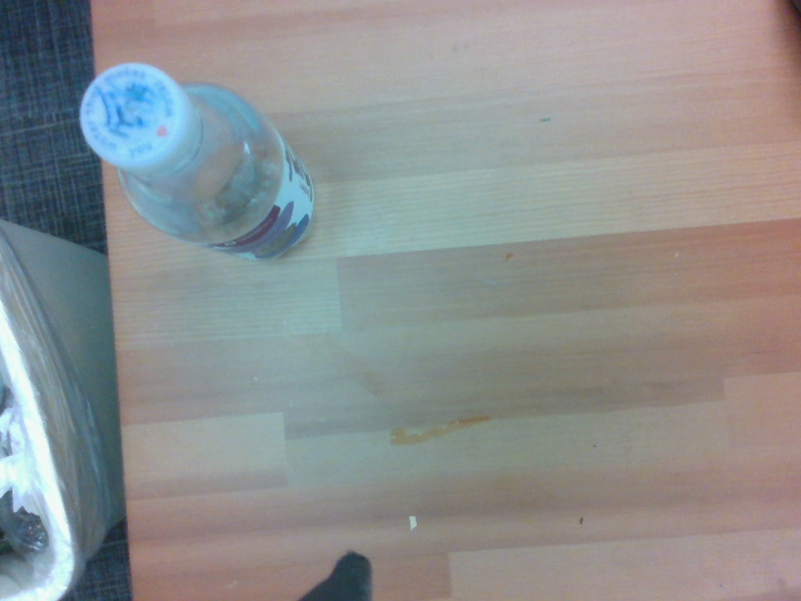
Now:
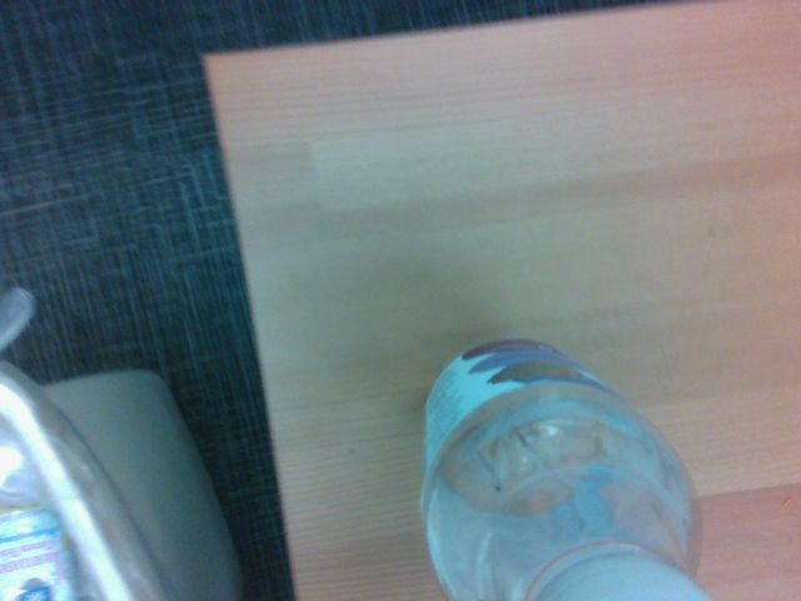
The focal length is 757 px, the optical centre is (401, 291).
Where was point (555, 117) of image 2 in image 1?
out of view
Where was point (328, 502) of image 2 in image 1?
[141, 241]
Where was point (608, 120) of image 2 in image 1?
out of view
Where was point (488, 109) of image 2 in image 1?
out of view
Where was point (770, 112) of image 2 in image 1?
out of view
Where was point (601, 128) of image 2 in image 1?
out of view
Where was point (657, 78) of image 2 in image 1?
out of view
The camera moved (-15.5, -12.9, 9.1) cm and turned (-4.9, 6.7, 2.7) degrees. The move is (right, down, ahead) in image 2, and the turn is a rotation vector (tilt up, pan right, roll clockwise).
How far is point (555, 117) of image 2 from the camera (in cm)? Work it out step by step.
Same point in image 1: out of view, so can't triangulate
Depth by eye: about 27.9 cm
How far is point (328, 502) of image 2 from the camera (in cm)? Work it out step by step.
Same point in image 1: (141, 241)
Lens distortion: small
Corrected for the turn = (141, 241) rotated by (4.9, -6.7, -2.7) degrees = (31, 187)
Shift in y = 187 - 502 = -315 px
Pixels from centre = 187 - 291 = -104 px
Depth = (focal length * move down - pixels from centre * move ahead) / shift = (757 * (-12.9) - (-104) * 9.1) / (-315) = (-9765.3 - (-946.4)) / (-315) = -8818.9 / (-315) = 28.0 cm
